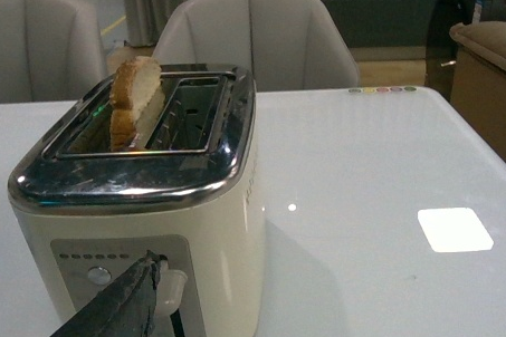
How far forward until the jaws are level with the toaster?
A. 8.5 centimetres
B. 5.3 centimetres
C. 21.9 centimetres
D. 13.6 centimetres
D. 13.6 centimetres

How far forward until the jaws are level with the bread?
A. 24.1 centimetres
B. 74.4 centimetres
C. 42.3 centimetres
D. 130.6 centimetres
A. 24.1 centimetres

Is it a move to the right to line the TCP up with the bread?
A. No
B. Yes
A. No

